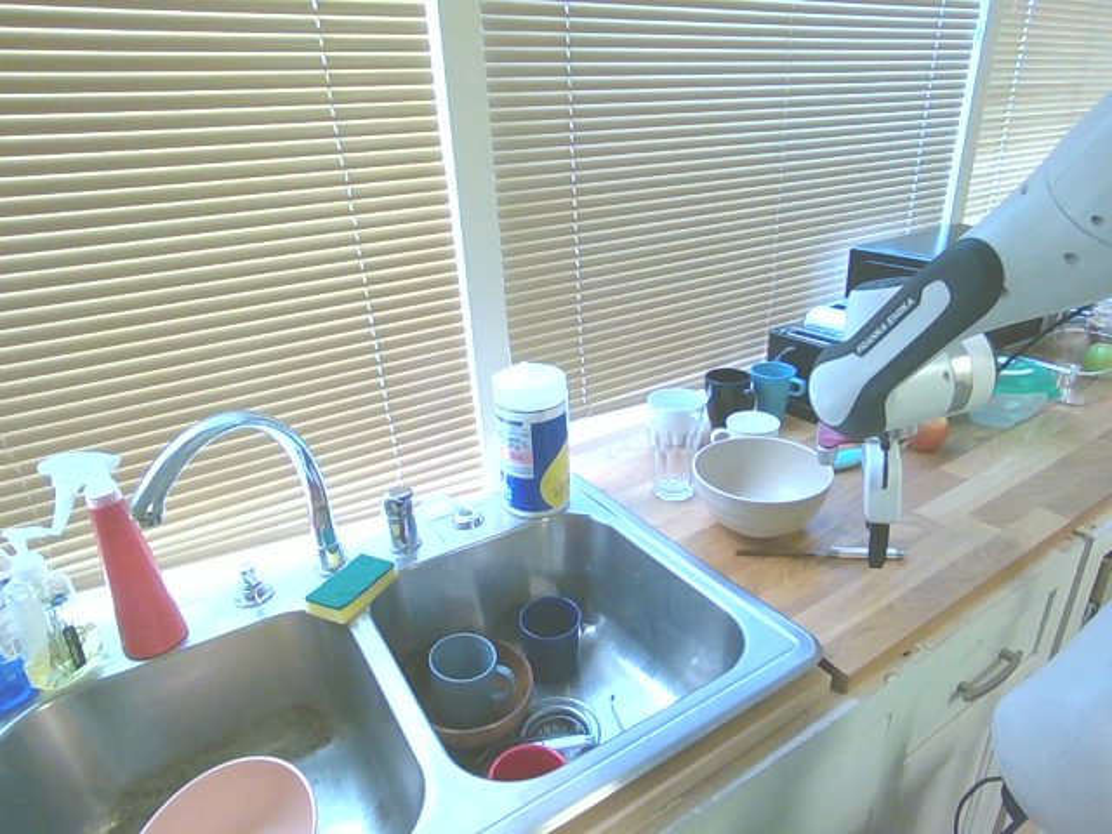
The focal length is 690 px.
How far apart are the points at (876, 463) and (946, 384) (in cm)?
13.0
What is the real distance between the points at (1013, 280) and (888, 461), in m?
0.296
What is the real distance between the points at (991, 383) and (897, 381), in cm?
13.0
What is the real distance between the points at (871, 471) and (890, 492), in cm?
3.0
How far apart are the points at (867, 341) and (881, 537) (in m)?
0.314
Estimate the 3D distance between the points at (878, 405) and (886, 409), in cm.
1.4
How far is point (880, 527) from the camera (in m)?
0.809
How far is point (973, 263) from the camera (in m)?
0.505
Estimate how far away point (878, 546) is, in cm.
82.7
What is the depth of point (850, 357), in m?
0.639
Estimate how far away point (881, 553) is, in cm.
83.1
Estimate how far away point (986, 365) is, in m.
0.654
